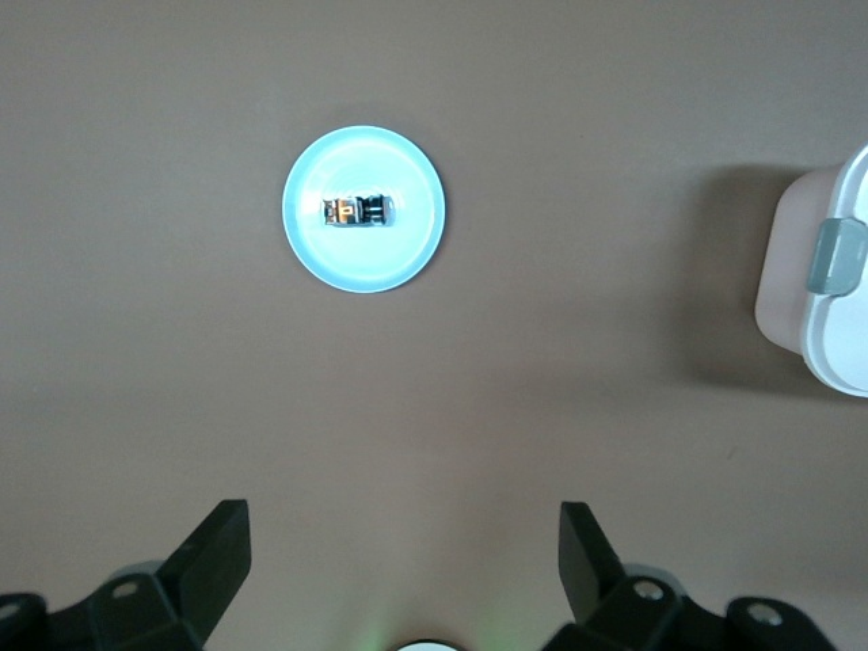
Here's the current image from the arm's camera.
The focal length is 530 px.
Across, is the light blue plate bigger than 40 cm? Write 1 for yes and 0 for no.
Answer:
0
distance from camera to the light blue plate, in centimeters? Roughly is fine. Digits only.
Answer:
59
